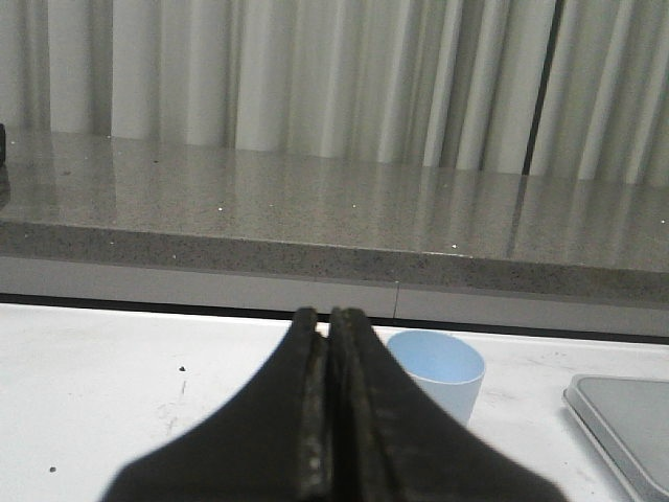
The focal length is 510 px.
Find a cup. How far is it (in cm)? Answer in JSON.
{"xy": [446, 368], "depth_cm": 42.3}
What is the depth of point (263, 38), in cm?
103.6
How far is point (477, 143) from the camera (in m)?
1.117
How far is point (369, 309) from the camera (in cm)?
61.2
